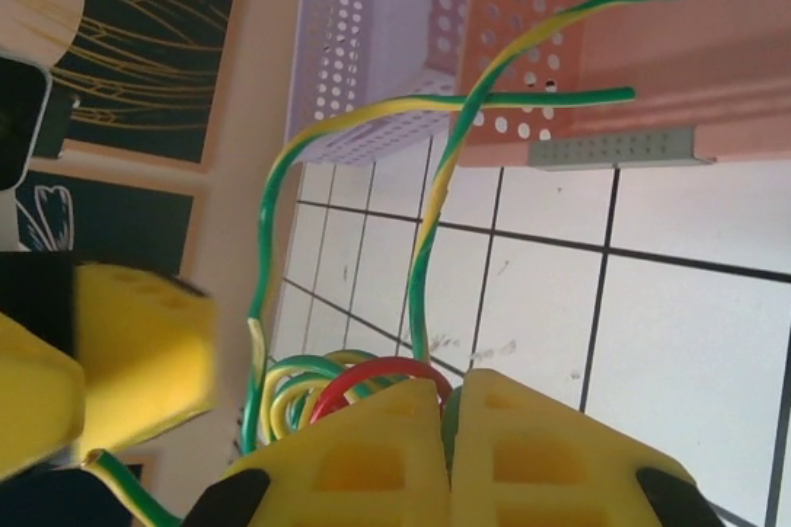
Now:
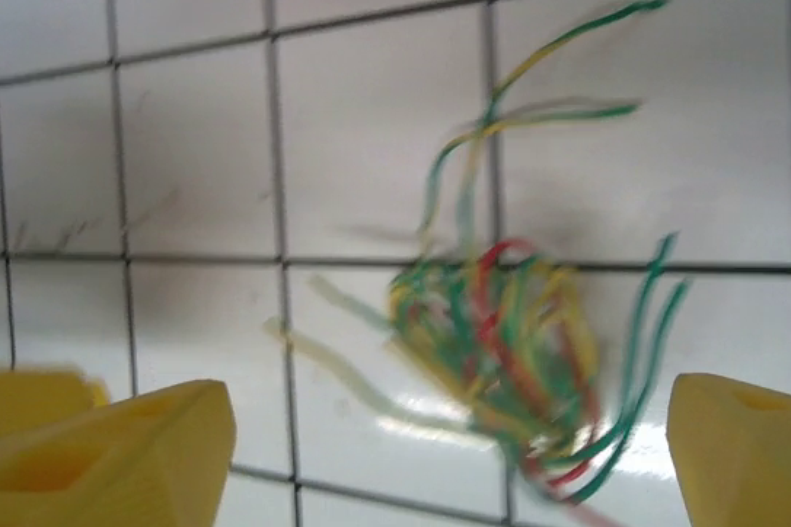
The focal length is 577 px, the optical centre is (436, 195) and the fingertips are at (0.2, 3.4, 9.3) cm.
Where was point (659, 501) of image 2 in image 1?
out of view
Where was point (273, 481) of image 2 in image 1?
out of view
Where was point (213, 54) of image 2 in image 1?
[560, 248]
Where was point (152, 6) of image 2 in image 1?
[525, 201]
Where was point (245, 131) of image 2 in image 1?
[572, 319]
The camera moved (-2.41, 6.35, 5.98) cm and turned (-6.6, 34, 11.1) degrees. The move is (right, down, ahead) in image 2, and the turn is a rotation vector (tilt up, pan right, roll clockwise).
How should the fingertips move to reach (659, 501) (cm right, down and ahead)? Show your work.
Same point in image 1: out of view, so can't triangulate
Depth ≈ 19.7 cm
Right of the camera ≈ 7.7 cm
Down from the camera ≈ 10.6 cm
From the fingertips = (right, down, depth) - fingertips = (7.7, 10.6, 19.7) - (0.2, 3.4, 9.3) = (7.5, 7.2, 10.4) cm
Between the fingers? no
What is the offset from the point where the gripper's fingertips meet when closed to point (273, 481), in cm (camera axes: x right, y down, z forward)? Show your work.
Same point in image 1: out of view, so can't triangulate
Depth ≈ 26.3 cm
Right of the camera ≈ -7.5 cm
Down from the camera ≈ 13.2 cm
From the fingertips = (right, down, depth) - fingertips = (-7.5, 13.2, 26.3) - (0.2, 3.4, 9.3) = (-7.7, 9.8, 17.0) cm
Between the fingers? no
